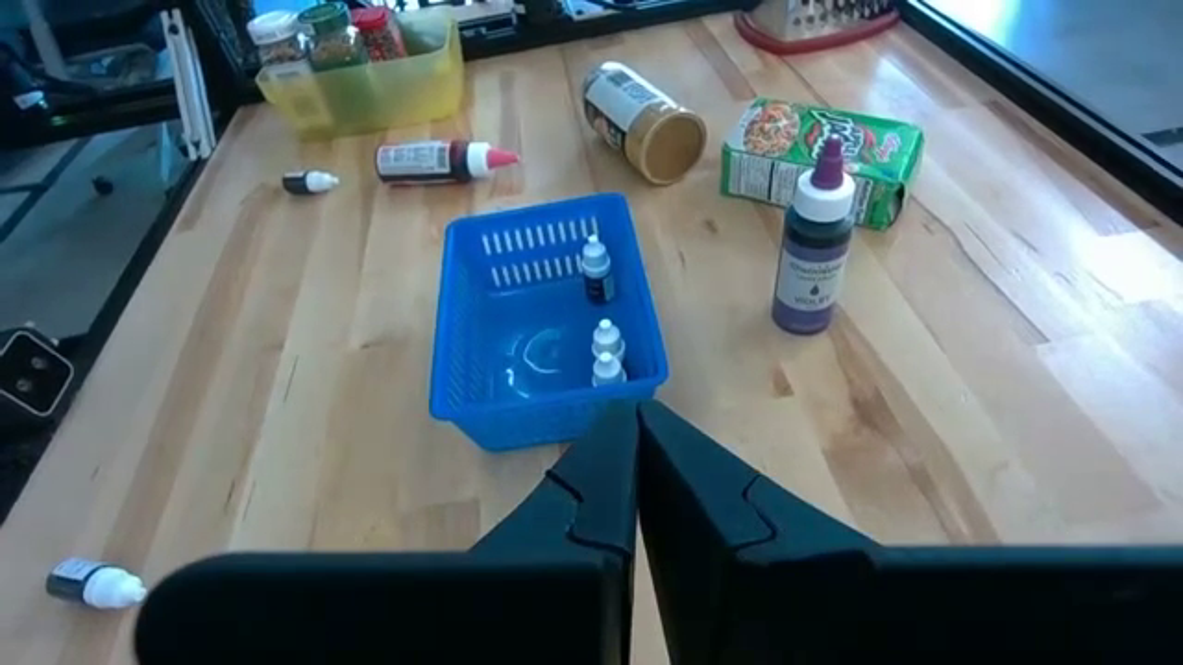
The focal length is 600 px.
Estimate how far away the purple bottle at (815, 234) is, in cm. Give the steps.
Real span ≈ 3.4 cm
Opposite edges: (784, 230), (852, 239)
Span in the image = √((852 - 784)² + (239 - 230)²) = 69 px
Depth = focal length · real span / span in the image = 600 · 3.4 / 69 = 29.6 cm
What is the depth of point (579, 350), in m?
0.367
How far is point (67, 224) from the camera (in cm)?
226.1
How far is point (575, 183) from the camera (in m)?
0.491
